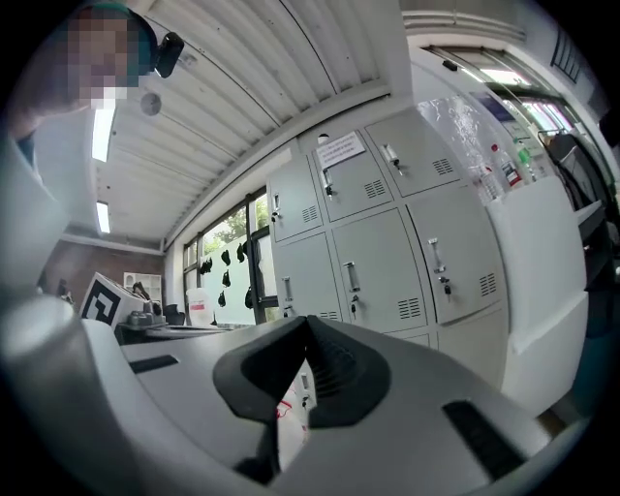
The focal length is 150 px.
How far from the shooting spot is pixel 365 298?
18.93 inches

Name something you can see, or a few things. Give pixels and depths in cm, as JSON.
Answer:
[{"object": "lockers", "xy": [387, 253], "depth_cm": 47.0}]

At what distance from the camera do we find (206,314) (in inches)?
55.82

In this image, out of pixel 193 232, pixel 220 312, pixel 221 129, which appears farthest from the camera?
pixel 193 232

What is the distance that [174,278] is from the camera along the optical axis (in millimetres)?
2717

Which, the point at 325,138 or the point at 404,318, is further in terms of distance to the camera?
the point at 325,138

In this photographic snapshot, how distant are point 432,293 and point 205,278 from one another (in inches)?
125.89

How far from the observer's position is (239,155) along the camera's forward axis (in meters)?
1.692

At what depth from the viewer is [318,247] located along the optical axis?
0.601 meters

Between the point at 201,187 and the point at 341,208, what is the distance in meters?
2.525

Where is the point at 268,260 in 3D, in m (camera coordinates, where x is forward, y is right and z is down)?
(1.769, -0.508, 0.195)

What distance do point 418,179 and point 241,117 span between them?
178.6 centimetres

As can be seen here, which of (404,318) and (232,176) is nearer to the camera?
(404,318)

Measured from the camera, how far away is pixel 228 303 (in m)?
1.998

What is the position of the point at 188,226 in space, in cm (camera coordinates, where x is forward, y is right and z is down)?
(252.3, -253.0, -38.0)

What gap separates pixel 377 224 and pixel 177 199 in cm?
313.7

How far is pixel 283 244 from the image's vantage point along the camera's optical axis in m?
0.688

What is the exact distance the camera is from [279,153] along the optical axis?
4.883 ft
